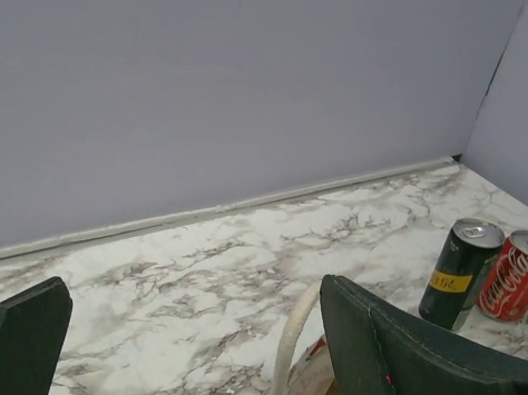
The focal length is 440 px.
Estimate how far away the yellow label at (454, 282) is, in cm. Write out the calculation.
Real size ≈ 4.3 cm
Edges: (430, 279), (468, 285)
Size in the image = √((468 - 430)² + (285 - 279)²) = 38 px
Distance from the camera = focal length × real size / size in the image = 440 × 4.3 / 38 = 49.8 cm
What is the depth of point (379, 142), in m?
0.832
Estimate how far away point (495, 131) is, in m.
0.863
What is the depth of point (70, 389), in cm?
49.4
